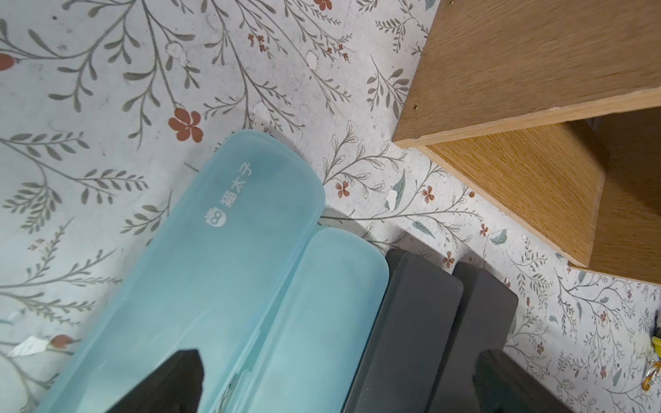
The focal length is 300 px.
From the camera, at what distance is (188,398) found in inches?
3.54

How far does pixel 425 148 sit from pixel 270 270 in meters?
0.145

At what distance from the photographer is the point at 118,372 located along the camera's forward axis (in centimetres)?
16.0

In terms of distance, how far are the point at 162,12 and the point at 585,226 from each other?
0.461 meters

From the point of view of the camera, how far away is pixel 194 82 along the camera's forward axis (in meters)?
0.181

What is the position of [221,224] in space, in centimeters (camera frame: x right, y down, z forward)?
(-6.5, 1.0, 18.7)

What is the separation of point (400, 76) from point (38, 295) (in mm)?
262

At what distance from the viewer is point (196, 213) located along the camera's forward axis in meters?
0.181

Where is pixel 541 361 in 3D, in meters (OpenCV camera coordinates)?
(0.252, 0.173, 0.356)

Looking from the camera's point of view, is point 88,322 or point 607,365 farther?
point 607,365

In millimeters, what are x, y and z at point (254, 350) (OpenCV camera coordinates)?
(-47, 84, 198)

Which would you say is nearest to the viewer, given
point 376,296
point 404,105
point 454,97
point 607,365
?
point 454,97

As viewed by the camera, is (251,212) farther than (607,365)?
No

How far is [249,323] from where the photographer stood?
19.6 centimetres

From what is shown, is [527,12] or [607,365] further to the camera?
[607,365]

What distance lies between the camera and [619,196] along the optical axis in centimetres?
35.7

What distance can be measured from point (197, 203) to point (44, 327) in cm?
8.8

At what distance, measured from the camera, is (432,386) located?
0.804ft

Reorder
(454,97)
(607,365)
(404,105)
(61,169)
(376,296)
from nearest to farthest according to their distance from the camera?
(61,169) → (454,97) → (376,296) → (404,105) → (607,365)

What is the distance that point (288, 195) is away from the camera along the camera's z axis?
0.661ft

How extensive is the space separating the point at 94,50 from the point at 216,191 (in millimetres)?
89

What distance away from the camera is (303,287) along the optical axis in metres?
0.210

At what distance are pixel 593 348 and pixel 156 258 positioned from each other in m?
0.548
